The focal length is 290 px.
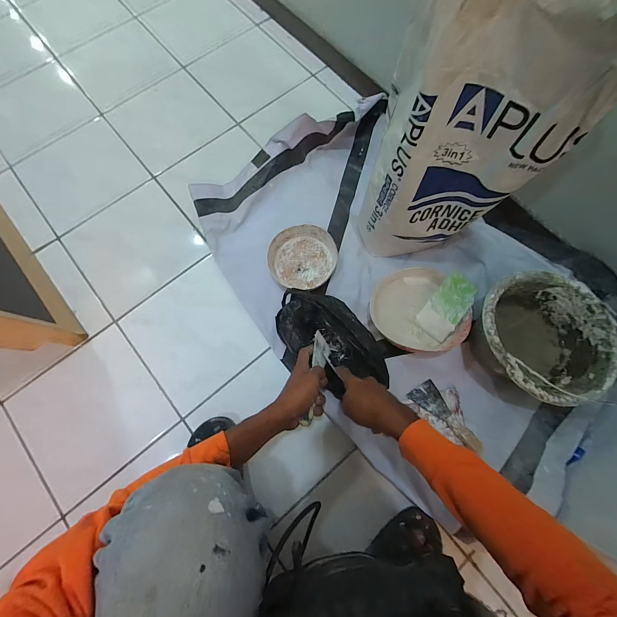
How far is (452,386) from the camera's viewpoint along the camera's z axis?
0.66 m

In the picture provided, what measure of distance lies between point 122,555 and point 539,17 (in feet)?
2.09

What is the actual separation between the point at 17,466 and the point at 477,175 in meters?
1.09

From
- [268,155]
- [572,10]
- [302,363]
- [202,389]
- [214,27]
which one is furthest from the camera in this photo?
[214,27]

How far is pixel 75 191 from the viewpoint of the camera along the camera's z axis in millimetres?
817

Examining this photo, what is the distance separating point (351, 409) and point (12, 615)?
377 mm

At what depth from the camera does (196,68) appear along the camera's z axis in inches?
36.64

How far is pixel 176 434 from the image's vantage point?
2.113 ft

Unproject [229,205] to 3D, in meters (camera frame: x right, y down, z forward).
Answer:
(-0.211, -0.275, 0.769)

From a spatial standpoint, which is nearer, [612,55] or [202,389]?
[612,55]

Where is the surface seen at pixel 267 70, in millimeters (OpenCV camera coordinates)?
(-134, -772, 930)

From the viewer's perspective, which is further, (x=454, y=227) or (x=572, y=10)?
(x=454, y=227)

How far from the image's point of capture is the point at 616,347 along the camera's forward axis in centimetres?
54.6

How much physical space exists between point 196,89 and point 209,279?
25.89 inches

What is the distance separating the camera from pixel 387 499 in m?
0.61

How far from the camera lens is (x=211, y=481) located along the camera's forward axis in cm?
24.6

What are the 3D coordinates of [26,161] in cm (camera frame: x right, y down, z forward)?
(-82.1, -42.8, 83.6)

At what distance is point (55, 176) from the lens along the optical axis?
82.8 cm

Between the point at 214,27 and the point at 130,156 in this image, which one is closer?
the point at 130,156

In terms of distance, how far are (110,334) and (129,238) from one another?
292mm

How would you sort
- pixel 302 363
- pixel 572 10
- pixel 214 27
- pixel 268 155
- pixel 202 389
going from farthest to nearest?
pixel 214 27 → pixel 268 155 → pixel 202 389 → pixel 302 363 → pixel 572 10

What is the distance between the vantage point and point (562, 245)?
2.236 feet

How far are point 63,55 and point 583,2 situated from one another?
1496 mm
